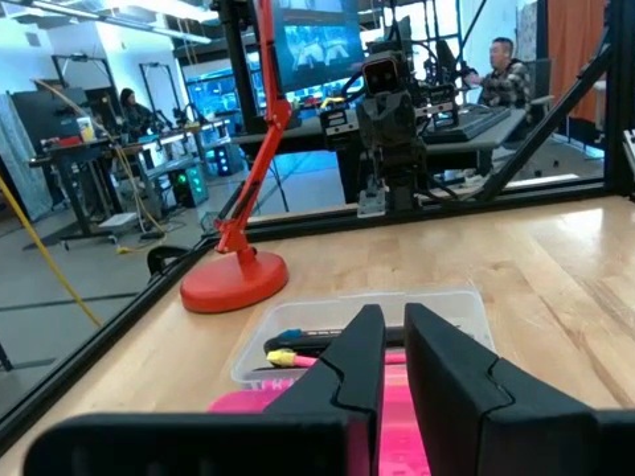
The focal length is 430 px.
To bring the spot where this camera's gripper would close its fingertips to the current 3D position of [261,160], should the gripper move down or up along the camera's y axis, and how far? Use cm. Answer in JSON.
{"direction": "up", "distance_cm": 13.5}

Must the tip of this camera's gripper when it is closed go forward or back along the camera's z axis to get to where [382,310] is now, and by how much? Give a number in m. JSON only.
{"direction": "forward", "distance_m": 0.353}

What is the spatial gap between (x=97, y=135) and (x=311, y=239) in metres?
4.185

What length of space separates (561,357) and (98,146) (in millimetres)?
4529

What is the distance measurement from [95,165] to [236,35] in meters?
3.628

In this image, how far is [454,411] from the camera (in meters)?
0.068

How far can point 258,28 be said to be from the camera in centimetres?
65.1

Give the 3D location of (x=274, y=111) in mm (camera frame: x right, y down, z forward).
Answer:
(-65, -194, 668)

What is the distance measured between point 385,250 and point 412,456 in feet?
1.302

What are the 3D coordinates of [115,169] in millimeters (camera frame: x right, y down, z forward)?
(-2042, -693, 4513)

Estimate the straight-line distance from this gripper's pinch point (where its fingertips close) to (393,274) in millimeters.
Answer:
473

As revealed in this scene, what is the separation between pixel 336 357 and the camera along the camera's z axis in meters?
0.075

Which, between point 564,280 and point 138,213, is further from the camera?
point 138,213

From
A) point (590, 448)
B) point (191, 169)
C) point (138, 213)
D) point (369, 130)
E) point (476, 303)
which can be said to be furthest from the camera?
point (191, 169)

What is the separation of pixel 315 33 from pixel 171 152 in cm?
385.9

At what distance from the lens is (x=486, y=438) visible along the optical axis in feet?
0.185

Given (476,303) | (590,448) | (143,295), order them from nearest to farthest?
(590,448) → (476,303) → (143,295)

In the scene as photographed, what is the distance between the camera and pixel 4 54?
189.75 inches

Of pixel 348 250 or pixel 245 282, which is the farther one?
pixel 348 250

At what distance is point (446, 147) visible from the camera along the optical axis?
1.026 meters

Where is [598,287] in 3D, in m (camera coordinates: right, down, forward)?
(0.305, 0.054, 0.440)

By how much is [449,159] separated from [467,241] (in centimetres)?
48.4

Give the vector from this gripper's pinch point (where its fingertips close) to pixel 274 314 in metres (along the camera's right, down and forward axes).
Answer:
(-0.065, 0.064, 0.369)

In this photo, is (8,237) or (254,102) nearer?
(254,102)

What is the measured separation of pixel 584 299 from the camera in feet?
1.390

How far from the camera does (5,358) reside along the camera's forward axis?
2479mm

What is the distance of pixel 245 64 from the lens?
1329 mm
